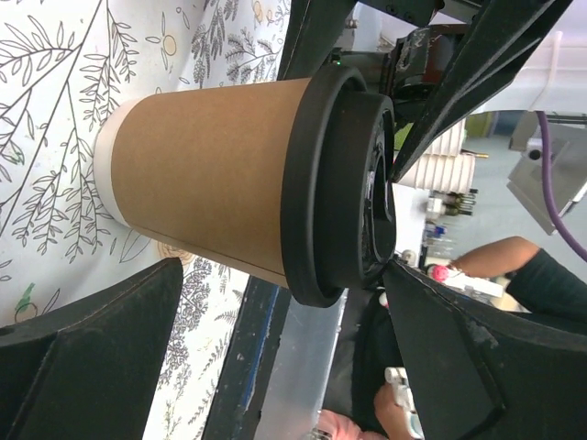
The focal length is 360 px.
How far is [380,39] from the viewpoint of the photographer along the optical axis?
0.68 meters

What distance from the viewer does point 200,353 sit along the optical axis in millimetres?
247

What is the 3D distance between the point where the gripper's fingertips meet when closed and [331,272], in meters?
0.04

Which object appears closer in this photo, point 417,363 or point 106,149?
point 417,363

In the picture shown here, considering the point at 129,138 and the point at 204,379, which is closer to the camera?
the point at 129,138

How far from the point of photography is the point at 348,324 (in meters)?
1.02

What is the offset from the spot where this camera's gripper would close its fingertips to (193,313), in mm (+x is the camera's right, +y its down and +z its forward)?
(-58, 40, 82)

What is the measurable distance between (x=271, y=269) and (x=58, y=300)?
3.50 inches

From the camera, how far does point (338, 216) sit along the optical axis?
10.2 cm

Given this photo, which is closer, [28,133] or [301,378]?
[28,133]

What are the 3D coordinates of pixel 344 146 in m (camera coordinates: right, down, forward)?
(0.016, -0.022, 0.101)

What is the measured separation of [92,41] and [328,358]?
742 millimetres

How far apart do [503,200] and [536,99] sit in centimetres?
254.0

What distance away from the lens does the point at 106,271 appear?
6.25 inches

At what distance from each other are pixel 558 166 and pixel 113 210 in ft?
2.87

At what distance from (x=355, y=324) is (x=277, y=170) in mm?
1051

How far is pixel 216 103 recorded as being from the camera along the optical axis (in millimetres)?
122

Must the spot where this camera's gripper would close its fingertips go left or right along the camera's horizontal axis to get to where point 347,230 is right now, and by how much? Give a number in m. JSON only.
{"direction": "right", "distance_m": 0.019}

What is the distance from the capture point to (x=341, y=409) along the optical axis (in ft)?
3.23

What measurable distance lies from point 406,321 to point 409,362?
0.044 ft

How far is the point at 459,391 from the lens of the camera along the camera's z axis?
86mm

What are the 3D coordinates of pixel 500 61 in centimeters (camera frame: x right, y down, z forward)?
(8.5, -6.4, 14.1)

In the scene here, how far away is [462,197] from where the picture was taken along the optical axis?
258.8cm

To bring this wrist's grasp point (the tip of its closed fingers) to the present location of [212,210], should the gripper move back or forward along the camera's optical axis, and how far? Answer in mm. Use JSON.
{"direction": "back", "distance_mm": 33}

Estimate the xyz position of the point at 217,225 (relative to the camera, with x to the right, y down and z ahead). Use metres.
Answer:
(-0.022, 0.001, 0.117)

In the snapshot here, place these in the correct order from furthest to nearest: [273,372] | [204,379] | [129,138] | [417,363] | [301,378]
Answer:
[301,378], [273,372], [204,379], [129,138], [417,363]

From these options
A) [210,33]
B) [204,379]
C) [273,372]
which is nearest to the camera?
[210,33]
